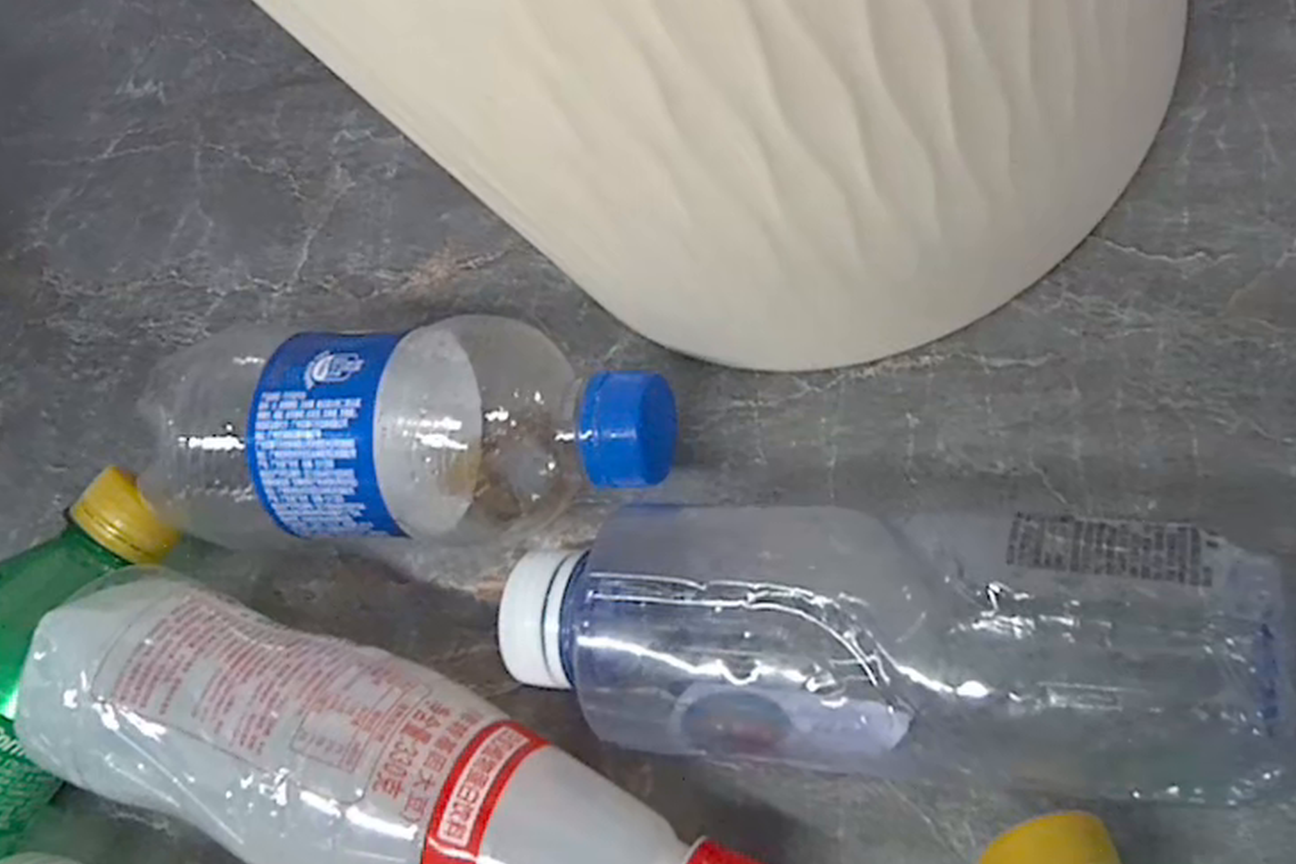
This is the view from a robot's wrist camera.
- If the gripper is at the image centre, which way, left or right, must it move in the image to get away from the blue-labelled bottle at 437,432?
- right
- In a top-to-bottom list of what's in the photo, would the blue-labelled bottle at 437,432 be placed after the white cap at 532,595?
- no
